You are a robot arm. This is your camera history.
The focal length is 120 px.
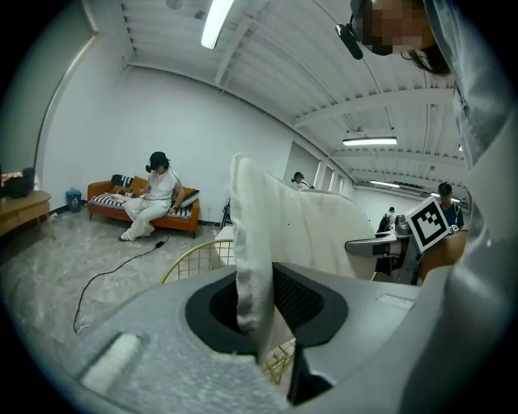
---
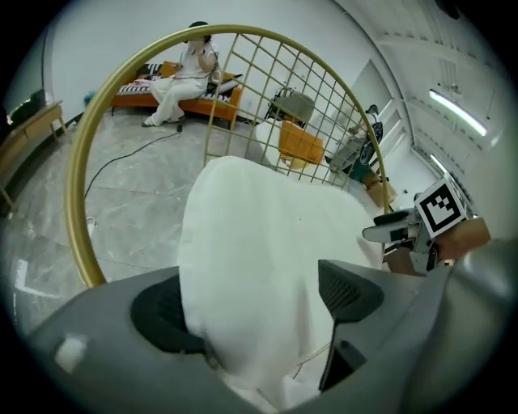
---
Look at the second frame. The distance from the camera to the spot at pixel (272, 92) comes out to 1.5 metres.
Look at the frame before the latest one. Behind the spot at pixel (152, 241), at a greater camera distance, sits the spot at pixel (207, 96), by 0.5 metres.
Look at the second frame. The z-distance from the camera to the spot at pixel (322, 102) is 1.7 metres.
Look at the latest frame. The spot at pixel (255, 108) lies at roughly 1.7 metres from the camera.
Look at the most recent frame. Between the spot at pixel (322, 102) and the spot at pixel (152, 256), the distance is 2.9 metres.
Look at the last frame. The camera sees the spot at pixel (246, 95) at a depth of 1.5 metres.
